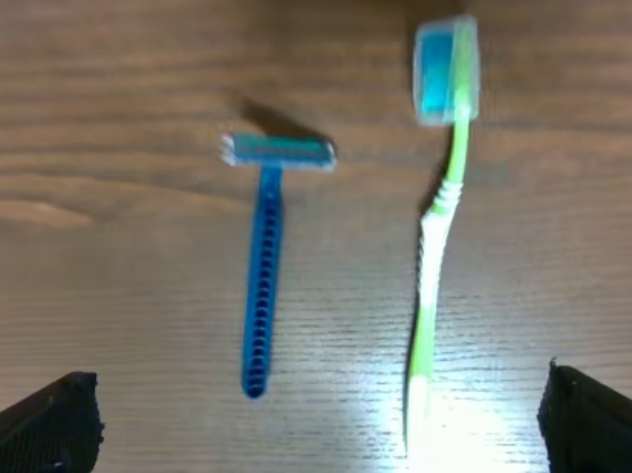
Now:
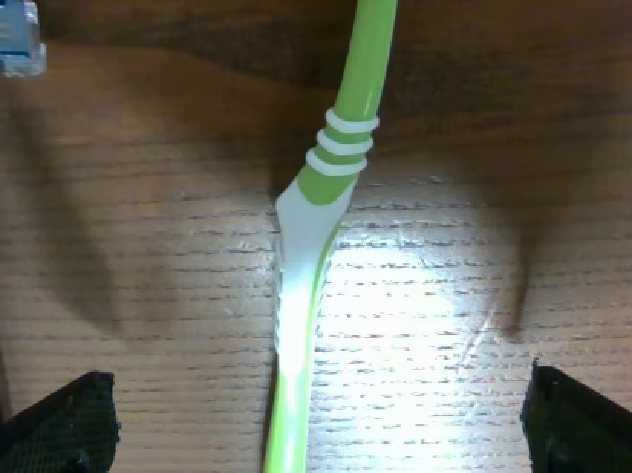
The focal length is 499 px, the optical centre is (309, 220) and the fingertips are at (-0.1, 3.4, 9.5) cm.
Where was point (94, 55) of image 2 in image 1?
[347, 165]
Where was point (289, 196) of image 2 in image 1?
[427, 216]
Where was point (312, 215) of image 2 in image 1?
[437, 223]
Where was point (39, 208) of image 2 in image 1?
[313, 229]
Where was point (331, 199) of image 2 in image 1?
[444, 216]
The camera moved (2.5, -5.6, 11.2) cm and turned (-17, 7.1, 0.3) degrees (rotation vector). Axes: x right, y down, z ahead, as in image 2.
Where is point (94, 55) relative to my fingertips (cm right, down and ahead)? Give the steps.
In image 1: (347, 165)
Lens distortion: small
Without the rotation = (347, 165) rotated by (17, -7.1, -0.3) degrees = (284, 5)
Disparity in x = 284 - 94 = 190 px
Pixels from centre = 284 - 309 = -25 px
Depth = (focal length · move right - pixels from centre · move ahead) / disparity = (499 · 2.5 - (-25) · 11.2) / 190 = (1247.5 - (-280)) / 190 = 1527.5 / 190 = 8.0 cm
Right of the camera = (x - centre x) · depth / focal length = (94 - 309) · 8.0 / 499 = -3.4 cm
Down from the camera = (y - centre y) · depth / focal length = (55 - 220) · 8.0 / 499 = -2.6 cm
Offset = (right, down, depth) - fingertips = (-3.4, -2.6, 8.0) - (-0.1, 3.4, 9.5) = (-3.3, -6.0, -1.5) cm
Between the fingers? no
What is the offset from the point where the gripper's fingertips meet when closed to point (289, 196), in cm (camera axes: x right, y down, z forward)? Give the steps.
In image 1: (427, 216)
Lens distortion: small
Without the rotation = (427, 216) rotated by (17, -7.1, -0.3) degrees = (366, 64)
Disparity in y = 64 - 196 = -132 px
Pixels from centre = 64 - 220 = -156 px
Depth = (focal length · move down - pixels from centre · move ahead) / disparity = (499 · (-5.6) - (-156) · 11.2) / (-132) = (-2794.4 - (-1747.2)) / (-132) = -1047.2 / (-132) = 7.9 cm
Right of the camera = (x - centre x) · depth / focal length = (289 - 309) · 7.9 / 499 = -0.3 cm
Down from the camera = (y - centre y) · depth / focal length = (196 - 220) · 7.9 / 499 = -0.4 cm
Offset = (right, down, depth) - fingertips = (-0.3, -0.4, 7.9) - (-0.1, 3.4, 9.5) = (-0.2, -3.8, -1.6) cm
Between the fingers? no
